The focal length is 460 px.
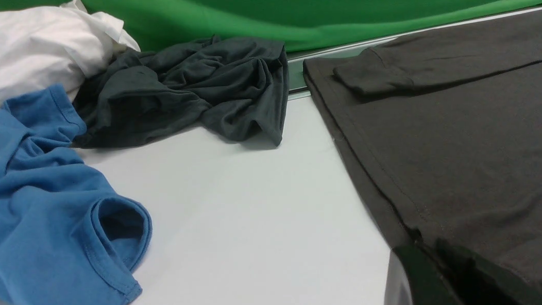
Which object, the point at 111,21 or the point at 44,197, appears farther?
the point at 111,21

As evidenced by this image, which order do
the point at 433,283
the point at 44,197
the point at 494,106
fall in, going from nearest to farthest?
1. the point at 433,283
2. the point at 44,197
3. the point at 494,106

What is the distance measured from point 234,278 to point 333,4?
427mm

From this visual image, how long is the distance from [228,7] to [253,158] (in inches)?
9.84

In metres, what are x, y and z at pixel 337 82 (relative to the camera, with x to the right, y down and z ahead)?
(0.078, -0.082, 0.552)

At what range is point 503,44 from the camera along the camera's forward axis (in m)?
0.580

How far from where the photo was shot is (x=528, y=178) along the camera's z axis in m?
0.369

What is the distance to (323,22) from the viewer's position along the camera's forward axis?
2.082 ft

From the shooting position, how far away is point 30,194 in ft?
1.156

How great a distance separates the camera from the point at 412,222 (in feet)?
1.138

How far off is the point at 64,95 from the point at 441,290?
1.501 ft

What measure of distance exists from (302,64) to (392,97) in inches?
5.82

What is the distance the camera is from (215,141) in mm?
482

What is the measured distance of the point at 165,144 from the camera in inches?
19.28

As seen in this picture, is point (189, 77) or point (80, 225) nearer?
point (80, 225)

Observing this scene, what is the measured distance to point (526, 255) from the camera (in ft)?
1.005

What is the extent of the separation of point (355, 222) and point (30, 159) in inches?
11.01

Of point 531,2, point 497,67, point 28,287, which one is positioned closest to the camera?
point 28,287

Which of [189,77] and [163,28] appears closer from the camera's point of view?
[189,77]

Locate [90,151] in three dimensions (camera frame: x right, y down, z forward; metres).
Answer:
(-0.195, -0.001, 0.498)

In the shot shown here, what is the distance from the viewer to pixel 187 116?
0.505 meters

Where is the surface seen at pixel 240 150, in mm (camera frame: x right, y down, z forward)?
(-30, -2, 461)

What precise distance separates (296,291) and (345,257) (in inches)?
1.75
